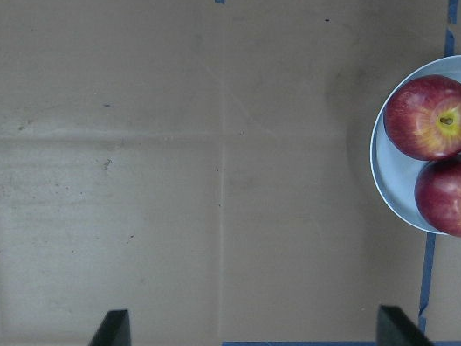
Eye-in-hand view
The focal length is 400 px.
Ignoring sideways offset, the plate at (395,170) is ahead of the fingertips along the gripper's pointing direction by 0.26 metres.
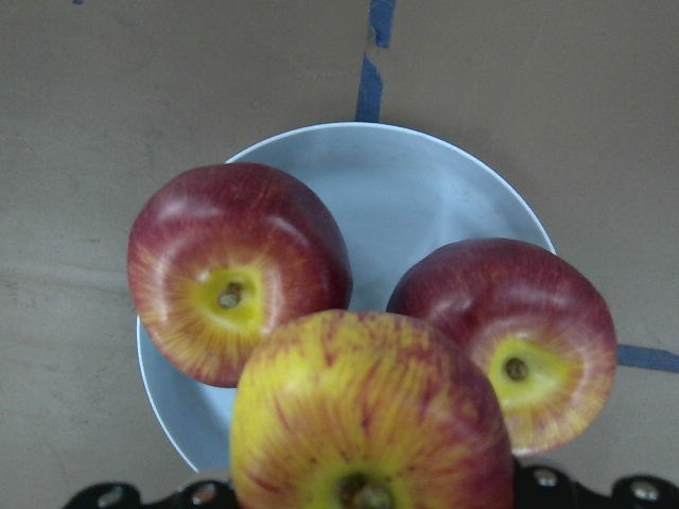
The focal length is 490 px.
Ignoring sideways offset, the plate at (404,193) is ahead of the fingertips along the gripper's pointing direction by 0.05 metres.
